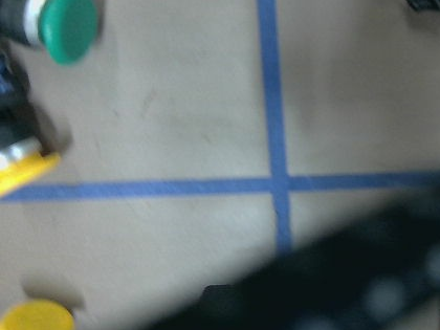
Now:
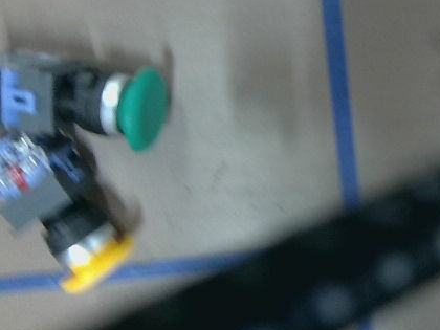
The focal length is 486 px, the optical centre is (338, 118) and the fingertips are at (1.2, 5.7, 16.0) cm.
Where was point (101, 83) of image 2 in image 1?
out of view
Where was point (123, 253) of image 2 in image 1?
[46, 166]
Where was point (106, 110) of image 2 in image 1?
[29, 20]
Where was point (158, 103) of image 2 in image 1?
[85, 21]
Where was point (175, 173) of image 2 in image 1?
[104, 96]
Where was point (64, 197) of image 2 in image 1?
out of view
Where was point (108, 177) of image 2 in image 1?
[40, 97]
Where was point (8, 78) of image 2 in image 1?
out of view
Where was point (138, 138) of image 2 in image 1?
[60, 50]
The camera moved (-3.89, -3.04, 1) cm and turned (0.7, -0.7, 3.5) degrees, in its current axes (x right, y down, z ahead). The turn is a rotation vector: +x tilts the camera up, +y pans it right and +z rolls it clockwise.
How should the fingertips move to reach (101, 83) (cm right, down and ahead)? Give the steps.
Match in image 1: out of view, so can't triangulate
Depth ~ 21.5 cm
Right of the camera = (x - centre x) * depth / focal length = (101 - 338) * 21.5 / 486 = -10.5 cm
Down from the camera = (y - centre y) * depth / focal length = (83 - 118) * 21.5 / 486 = -1.5 cm
Offset = (right, down, depth) - fingertips = (-10.5, -1.5, 21.5) - (1.2, 5.7, 16.0) = (-11.7, -7.2, 5.5) cm
If I closed now, would that point be between the fingertips? no
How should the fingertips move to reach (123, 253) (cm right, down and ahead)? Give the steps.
Match in image 1: (46, 166)
Lens distortion: small
Corrected for the turn = (46, 166) rotated by (-0.7, 0.7, -3.5) degrees = (57, 189)
Parallax in x = 57 - 123 = -66 px
Pixels from centre = 57 - 338 = -281 px
Depth = (focal length * move right - pixels from centre * move ahead) / parallax = (486 * (-3.89) - (-281) * 1) / (-66) = (-1890.54 - (-281)) / (-66) = -1609.54 / (-66) = 24.4 cm
Right of the camera = (x - centre x) * depth / focal length = (123 - 338) * 24.4 / 486 = -10.8 cm
Down from the camera = (y - centre y) * depth / focal length = (253 - 118) * 24.4 / 486 = 6.8 cm
Offset = (right, down, depth) - fingertips = (-10.8, 6.8, 24.4) - (1.2, 5.7, 16.0) = (-12.0, 1.1, 8.4) cm
If I closed now, would that point be between the fingertips? no
